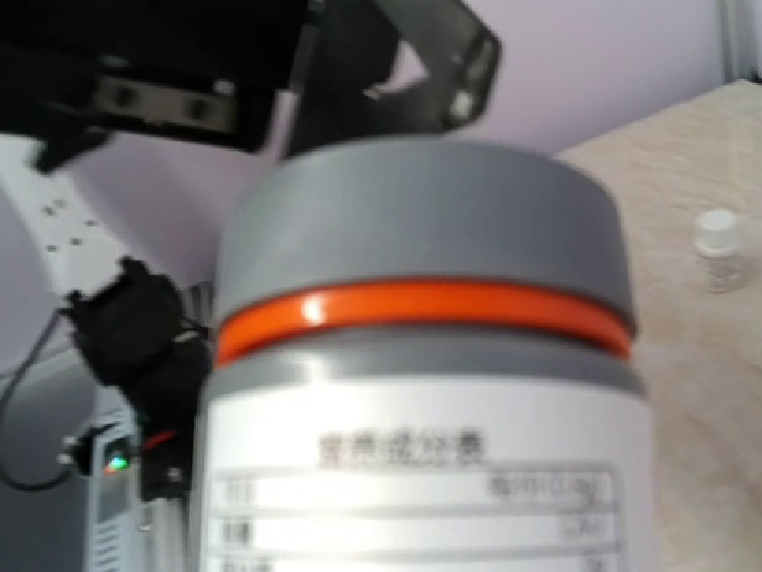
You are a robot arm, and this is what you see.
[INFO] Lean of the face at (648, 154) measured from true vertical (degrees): 90
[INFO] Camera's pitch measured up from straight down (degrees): 58
